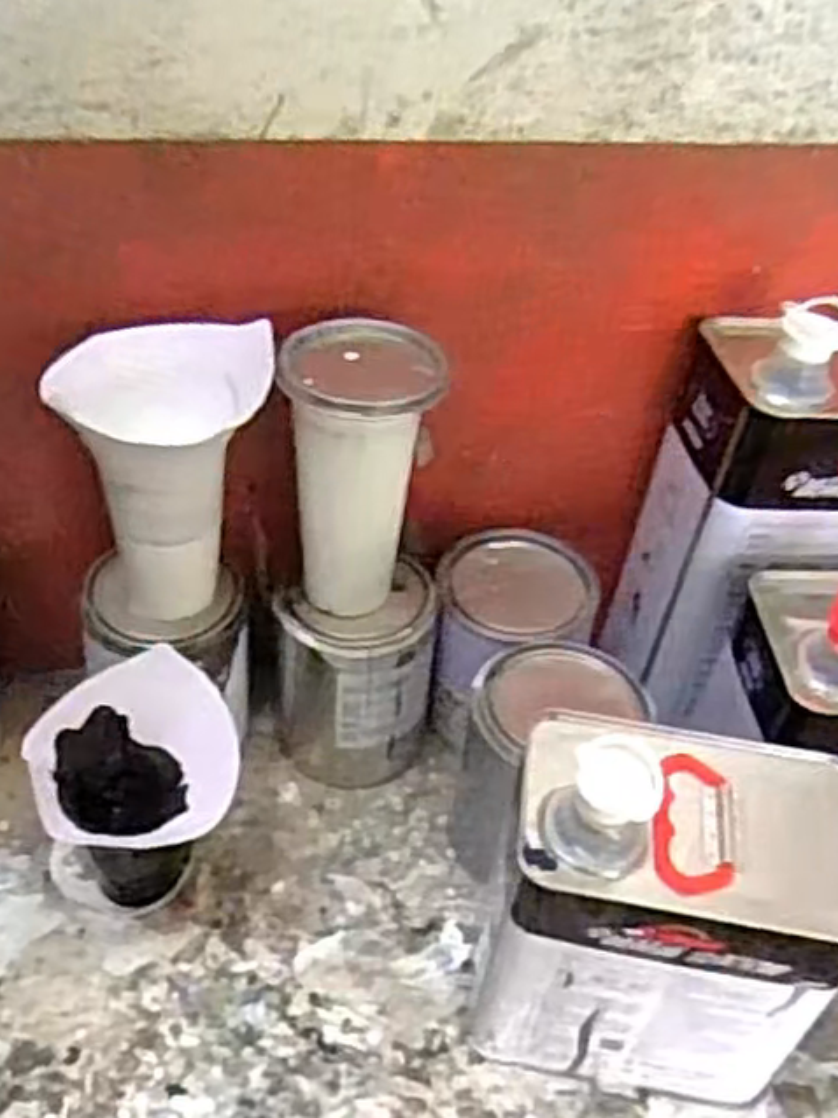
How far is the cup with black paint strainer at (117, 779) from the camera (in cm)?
70.8
